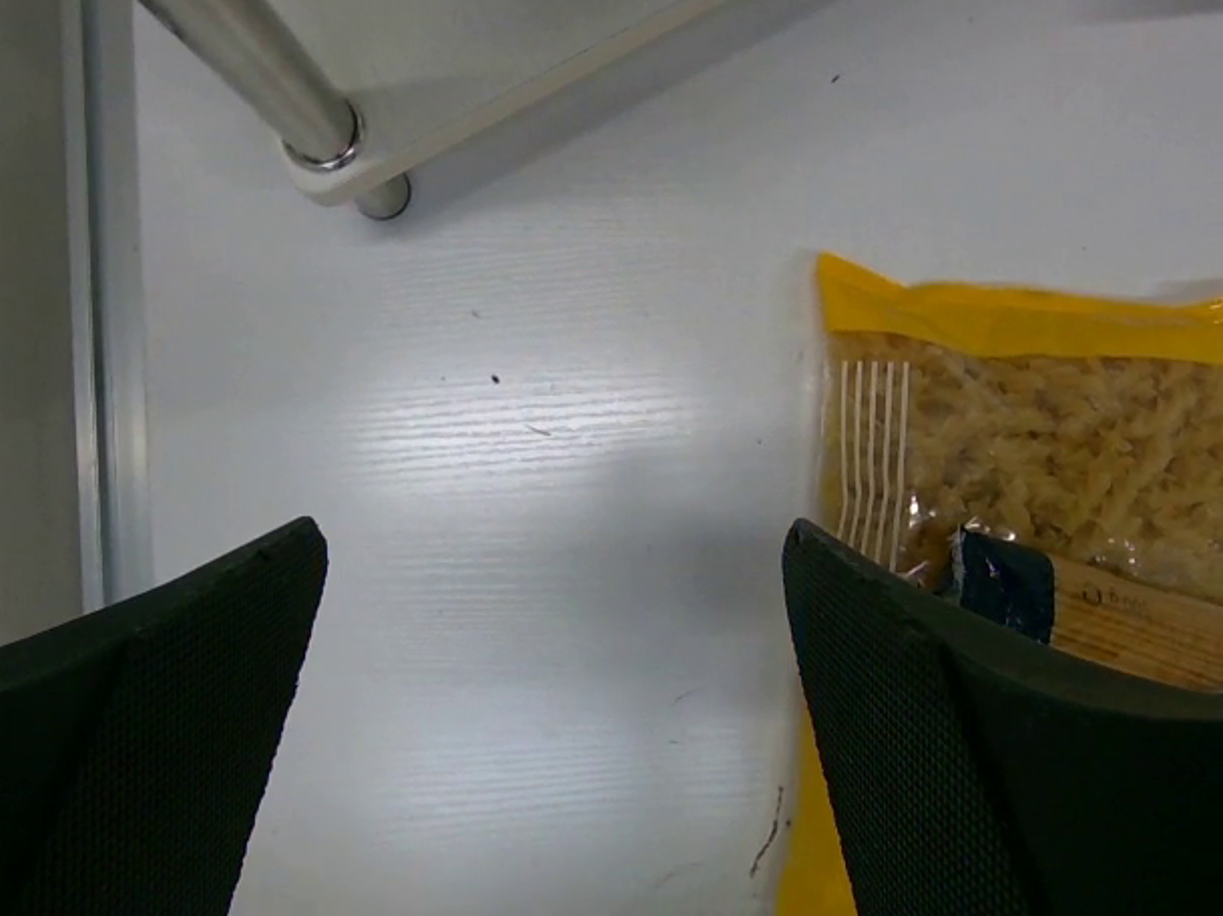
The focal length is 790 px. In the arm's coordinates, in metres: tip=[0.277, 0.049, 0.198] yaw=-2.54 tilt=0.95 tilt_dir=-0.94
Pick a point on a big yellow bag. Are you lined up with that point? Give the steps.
Big yellow bag: pixel (1043, 418)
Going straight down, the gripper lands at: (589, 509)
Gap right in the image ≈ 0.172 m
Gap up in the image ≈ 0.036 m
Image right, in the arm's axes = (cos(yaw), sin(yaw)) = (cos(-2.54), sin(-2.54)) = (-0.824, -0.566)
Image up, in the arm's axes = (-sin(yaw), cos(yaw)) = (0.566, -0.824)
Move = gap right × image right + gap up × image up = 0.172 × (-0.824, -0.566) + 0.036 × (0.566, -0.824) = (-0.121, -0.127) m
Goal = tip + move = (0.277, 0.049) + (-0.121, -0.127) = (0.156, -0.078) m
Length of the move = √((-0.121)² + (-0.127)²) = 0.175 m
Lined up (within 0.02 m)? 0.175 ≥ 0.02, so no
